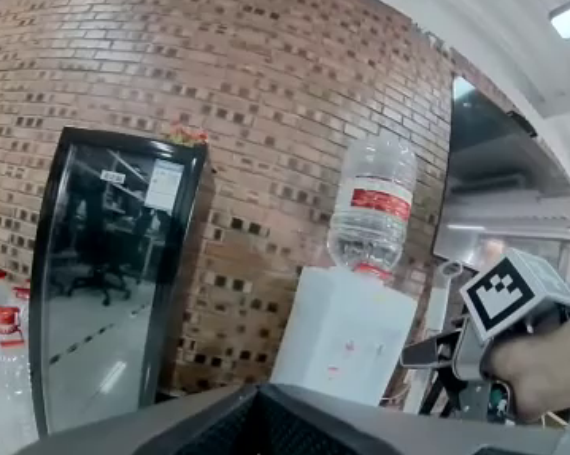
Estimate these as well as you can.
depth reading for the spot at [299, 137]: 41.1 in
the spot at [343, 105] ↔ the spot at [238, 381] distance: 55.2 in
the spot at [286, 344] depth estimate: 32.4 in
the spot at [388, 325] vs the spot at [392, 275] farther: The spot at [392, 275]
